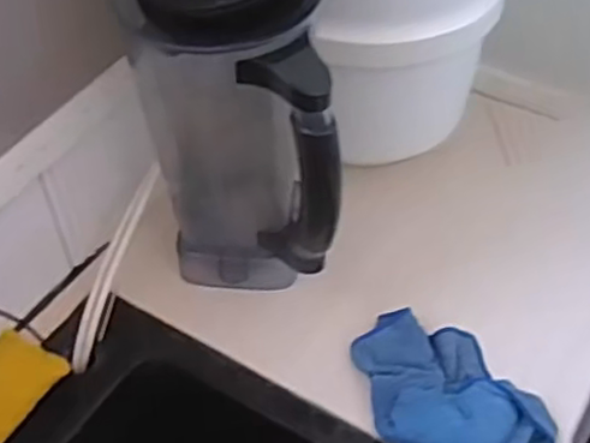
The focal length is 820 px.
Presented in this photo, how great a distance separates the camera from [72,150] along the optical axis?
27.24 inches

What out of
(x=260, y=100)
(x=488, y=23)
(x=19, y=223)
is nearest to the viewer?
(x=260, y=100)

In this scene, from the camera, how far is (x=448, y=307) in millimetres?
782

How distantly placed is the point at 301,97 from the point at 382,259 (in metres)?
0.313

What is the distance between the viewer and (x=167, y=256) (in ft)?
2.539

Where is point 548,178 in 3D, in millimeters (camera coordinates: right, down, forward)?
(264, -45, 853)

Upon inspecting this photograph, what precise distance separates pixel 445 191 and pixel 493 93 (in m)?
0.149

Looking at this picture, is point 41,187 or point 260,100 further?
point 41,187

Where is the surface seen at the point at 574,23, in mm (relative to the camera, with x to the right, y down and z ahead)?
(298, -211, 872)

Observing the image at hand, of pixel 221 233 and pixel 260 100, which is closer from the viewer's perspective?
pixel 260 100

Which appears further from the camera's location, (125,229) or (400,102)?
(400,102)

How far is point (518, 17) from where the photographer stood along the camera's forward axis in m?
0.892

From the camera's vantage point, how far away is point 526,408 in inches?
25.07

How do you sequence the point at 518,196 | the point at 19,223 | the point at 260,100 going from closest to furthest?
1. the point at 260,100
2. the point at 19,223
3. the point at 518,196

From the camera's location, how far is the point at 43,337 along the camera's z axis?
0.709m

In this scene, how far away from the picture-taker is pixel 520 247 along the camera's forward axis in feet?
2.672

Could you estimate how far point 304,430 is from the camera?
2.161ft

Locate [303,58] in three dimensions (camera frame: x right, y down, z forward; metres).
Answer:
(0.006, -0.109, 0.548)

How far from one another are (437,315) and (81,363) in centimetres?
32.7

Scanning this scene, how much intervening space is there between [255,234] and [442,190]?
25.5 cm

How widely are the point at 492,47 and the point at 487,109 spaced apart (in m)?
0.069

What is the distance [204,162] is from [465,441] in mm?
291

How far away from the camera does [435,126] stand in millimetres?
847
